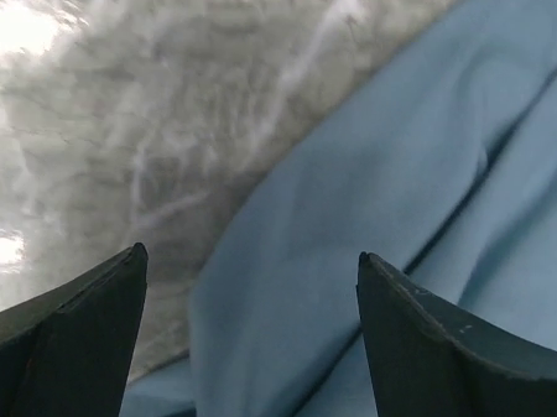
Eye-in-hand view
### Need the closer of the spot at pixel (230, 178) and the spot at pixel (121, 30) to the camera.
the spot at pixel (121, 30)

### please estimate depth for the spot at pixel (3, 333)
around 0.08 m

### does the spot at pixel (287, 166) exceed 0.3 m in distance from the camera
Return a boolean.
false

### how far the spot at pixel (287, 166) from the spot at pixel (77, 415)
around 0.11 m

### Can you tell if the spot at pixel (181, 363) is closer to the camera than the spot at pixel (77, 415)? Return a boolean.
false

